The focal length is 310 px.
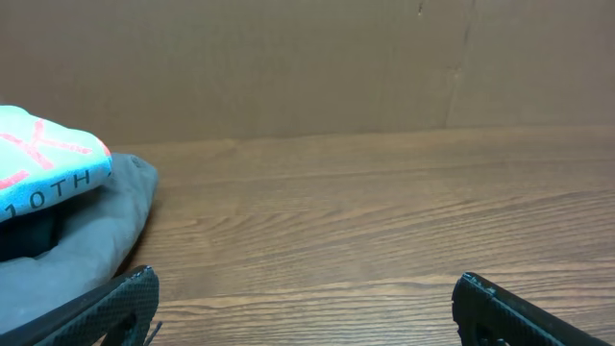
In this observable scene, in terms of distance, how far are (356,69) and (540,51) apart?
0.364 metres

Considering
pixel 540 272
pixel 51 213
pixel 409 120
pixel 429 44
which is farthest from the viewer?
pixel 409 120

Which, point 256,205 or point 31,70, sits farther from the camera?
point 31,70

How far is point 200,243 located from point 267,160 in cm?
21.0

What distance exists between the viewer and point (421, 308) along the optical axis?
27.8 cm

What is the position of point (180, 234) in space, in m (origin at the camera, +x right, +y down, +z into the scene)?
(-0.151, 0.072, 0.365)

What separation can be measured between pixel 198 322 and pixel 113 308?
0.729ft

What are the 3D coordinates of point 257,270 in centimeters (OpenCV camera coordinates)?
(-5.3, 9.9, 32.0)

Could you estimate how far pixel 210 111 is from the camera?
577 mm

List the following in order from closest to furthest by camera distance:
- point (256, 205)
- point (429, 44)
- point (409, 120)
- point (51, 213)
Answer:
point (51, 213), point (256, 205), point (429, 44), point (409, 120)

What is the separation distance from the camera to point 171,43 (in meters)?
0.512

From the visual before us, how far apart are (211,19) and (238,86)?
0.376 feet

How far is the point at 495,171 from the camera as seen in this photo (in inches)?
19.36

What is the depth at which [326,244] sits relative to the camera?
352mm

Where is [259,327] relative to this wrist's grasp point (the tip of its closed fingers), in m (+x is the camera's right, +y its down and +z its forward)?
(-0.041, 0.097, 0.169)

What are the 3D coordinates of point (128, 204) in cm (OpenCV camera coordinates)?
(-18.8, 3.2, 32.3)

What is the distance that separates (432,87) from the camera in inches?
23.89

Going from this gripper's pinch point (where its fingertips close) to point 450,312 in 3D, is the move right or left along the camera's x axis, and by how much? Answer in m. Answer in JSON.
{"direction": "right", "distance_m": 0.127}

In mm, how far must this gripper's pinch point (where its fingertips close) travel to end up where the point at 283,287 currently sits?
220

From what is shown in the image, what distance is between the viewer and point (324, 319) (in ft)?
0.887

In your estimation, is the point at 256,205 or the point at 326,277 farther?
the point at 256,205

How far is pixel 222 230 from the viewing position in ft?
1.227

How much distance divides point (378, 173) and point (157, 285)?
0.423 m

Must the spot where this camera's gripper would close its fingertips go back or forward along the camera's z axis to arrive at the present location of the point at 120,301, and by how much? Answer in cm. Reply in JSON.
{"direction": "back", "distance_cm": 1.8}

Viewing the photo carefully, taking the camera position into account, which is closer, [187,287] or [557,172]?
[187,287]

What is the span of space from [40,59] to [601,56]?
1023mm

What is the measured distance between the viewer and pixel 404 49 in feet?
1.847
